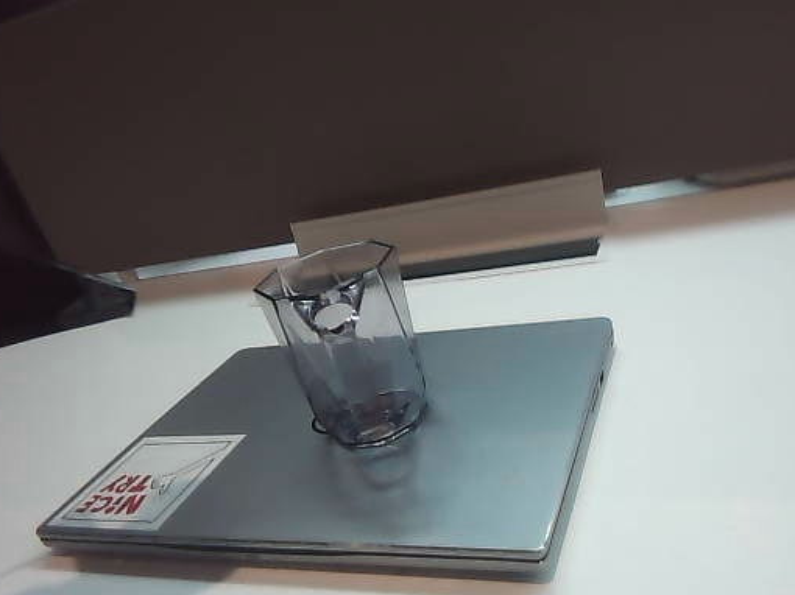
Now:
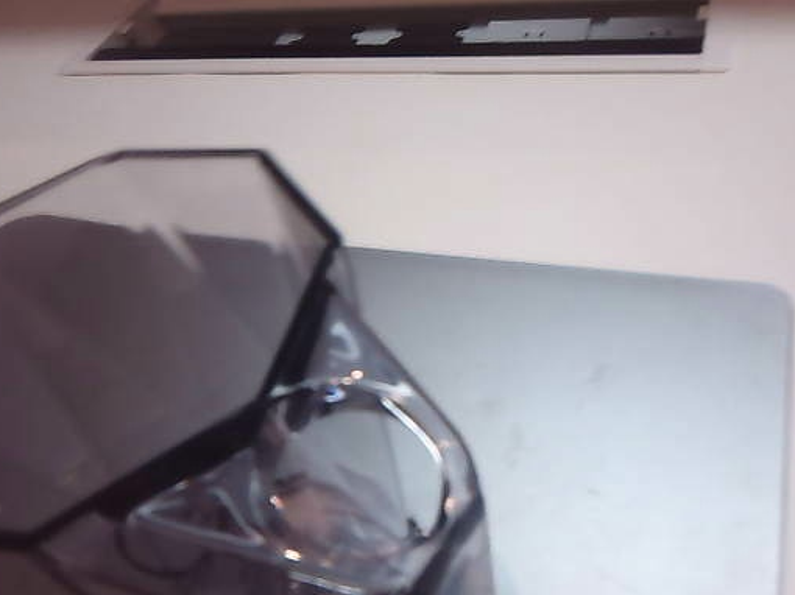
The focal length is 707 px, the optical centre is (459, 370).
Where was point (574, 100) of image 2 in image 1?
[530, 280]
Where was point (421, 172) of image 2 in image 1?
[450, 315]
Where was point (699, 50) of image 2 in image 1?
[595, 254]
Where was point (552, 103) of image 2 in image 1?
[519, 283]
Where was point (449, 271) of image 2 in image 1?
[461, 334]
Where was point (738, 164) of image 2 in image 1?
[607, 292]
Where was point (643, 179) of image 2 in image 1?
[561, 303]
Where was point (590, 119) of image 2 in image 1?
[537, 286]
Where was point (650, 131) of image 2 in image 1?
[567, 286]
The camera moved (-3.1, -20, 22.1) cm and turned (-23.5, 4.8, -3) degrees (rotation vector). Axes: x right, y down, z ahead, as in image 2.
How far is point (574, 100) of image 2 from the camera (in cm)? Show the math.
In image 1: (530, 280)
Lens distortion: small
Corrected for the turn = (530, 280) rotated by (23.5, -4.8, 3) degrees = (490, -46)
Parallax in y = -46 - 100 = -146 px
Pixels from centre = -46 - 370 = -416 px
Depth = (focal length * move down - pixels from centre * move ahead) / parallax = (707 * (-20) - (-416) * 22.1) / (-146) = (-14140 - (-9193.6)) / (-146) = -4946.4 / (-146) = 33.9 cm
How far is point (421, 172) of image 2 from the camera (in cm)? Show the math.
In image 1: (450, 315)
Lens distortion: small
Corrected for the turn = (450, 315) rotated by (23.5, -4.8, 3) degrees = (396, -8)
Parallax in y = -8 - 172 = -180 px
Pixels from centre = -8 - 370 = -378 px
Depth = (focal length * move down - pixels from centre * move ahead) / parallax = (707 * (-20) - (-378) * 22.1) / (-180) = (-14140 - (-8353.8)) / (-180) = -5786.2 / (-180) = 32.1 cm
